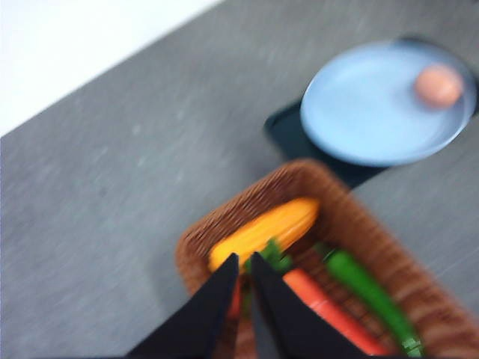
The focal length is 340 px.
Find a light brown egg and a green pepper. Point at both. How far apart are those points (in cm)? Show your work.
Light brown egg: pixel (438, 85), depth ~ 44.1 cm
Green pepper: pixel (343, 267), depth ~ 34.4 cm
Difference across the image ~ 25.8 cm
Depth difference = 44.1 - 34.4 = 9.7 cm
Straight-line distance = sqrt(difference across the image**2 + depth difference**2) = sqrt(25.8**2 + 9.7**2) = 27.6 cm
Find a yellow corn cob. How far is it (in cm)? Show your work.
Position in the image: (287, 222)
Opposite edges: (209, 266), (319, 207)
Span in pixels = sqrt((319 - 209)**2 + (266 - 207)**2) = 125 px
True span ~ 14.2 cm
Depth = focal length * true span / span in pixels = 340 * 14.2 / 125 = 38.6 cm
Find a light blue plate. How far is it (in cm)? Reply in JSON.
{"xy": [363, 114], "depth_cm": 48.1}
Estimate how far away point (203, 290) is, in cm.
9.6
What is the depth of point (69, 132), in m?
0.64
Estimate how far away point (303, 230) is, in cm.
38.3
